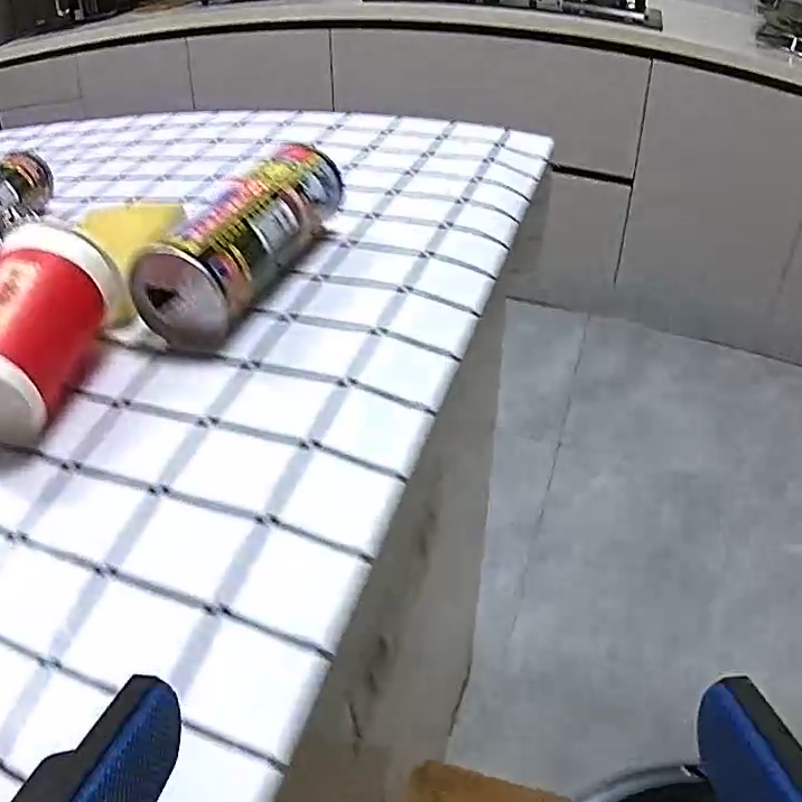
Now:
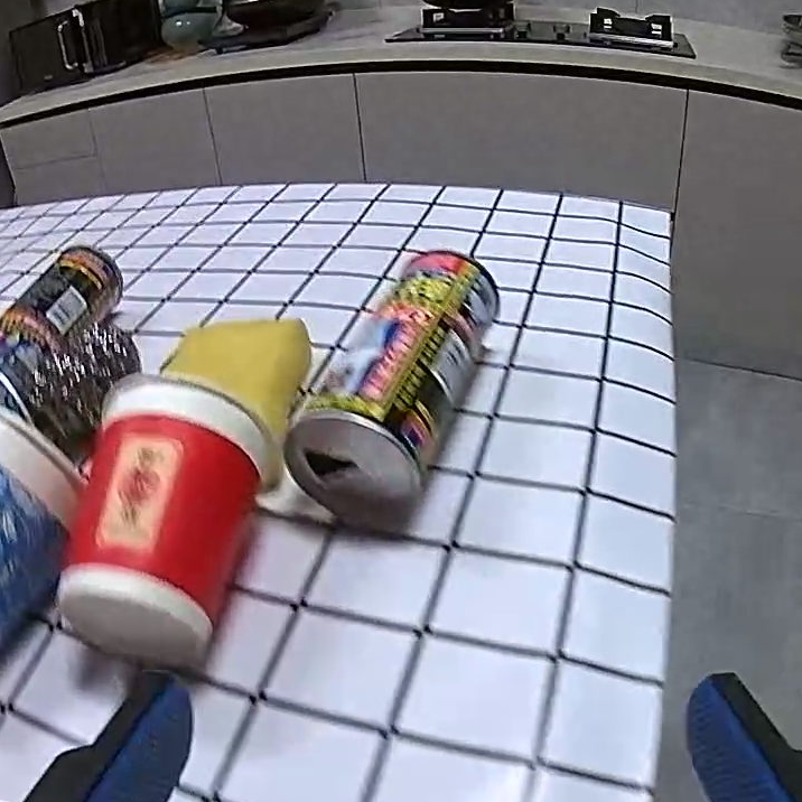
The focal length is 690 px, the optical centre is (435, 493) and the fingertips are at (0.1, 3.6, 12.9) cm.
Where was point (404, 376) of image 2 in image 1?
[226, 227]
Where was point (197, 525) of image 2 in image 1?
[44, 327]
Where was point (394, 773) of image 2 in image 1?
[157, 521]
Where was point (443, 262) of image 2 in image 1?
[291, 152]
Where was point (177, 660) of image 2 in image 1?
[20, 440]
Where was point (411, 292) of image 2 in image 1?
[256, 172]
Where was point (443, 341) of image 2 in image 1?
[268, 205]
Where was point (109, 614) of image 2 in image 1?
out of view
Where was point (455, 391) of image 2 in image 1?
[282, 252]
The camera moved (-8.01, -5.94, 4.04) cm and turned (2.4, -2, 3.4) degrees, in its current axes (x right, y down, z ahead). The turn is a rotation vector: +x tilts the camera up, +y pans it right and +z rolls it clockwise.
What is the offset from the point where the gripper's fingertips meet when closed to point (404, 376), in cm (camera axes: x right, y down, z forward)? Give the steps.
In image 1: (226, 227)
Lens distortion: too large to triangulate
Depth ≈ 25.3 cm
Right of the camera = (x − centre x) × depth / focal length = (404 − 435) × 25.3 / 690 = -1.1 cm
Down from the camera = (y − centre y) × depth / focal length = (376 − 493) × 25.3 / 690 = -4.3 cm
Offset = (right, down, depth) − fingertips = (-1.1, -4.3, 25.3) − (0.1, 3.6, 12.9) = (-1.2, -7.9, 12.4) cm
Would closing now pinch that exact spot? no
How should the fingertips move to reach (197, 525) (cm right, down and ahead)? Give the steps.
In image 1: (44, 327)
Lens distortion: too large to triangulate
Depth ≈ 21.0 cm
Right of the camera ≈ -7.6 cm
Down from the camera ≈ 1.0 cm
Offset = (right, down, depth) − fingertips = (-7.6, 1.0, 21.0) − (0.1, 3.6, 12.9) = (-7.7, -2.6, 8.1) cm
Would closing now pinch that exact spot? no
